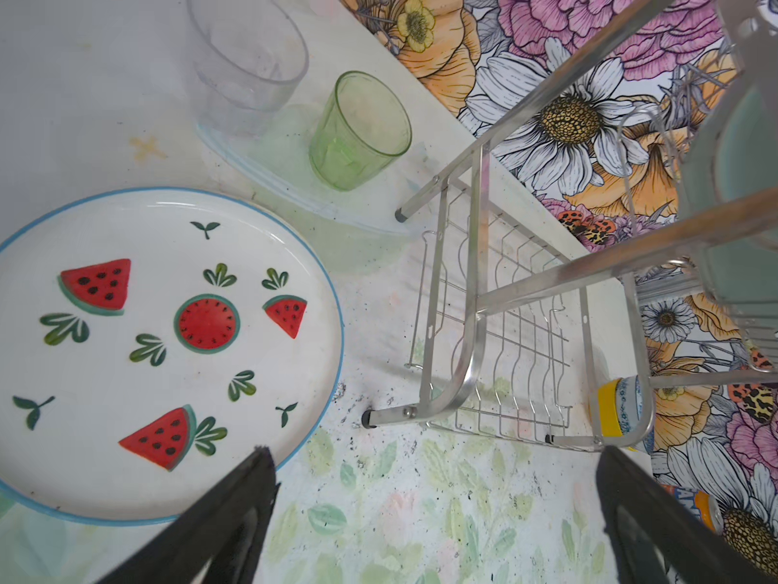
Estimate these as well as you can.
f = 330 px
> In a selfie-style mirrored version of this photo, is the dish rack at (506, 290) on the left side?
Yes
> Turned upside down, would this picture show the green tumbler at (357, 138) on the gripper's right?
Yes
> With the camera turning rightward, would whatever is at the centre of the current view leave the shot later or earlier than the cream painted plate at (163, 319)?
Later
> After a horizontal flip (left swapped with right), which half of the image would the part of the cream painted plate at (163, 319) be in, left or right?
Right
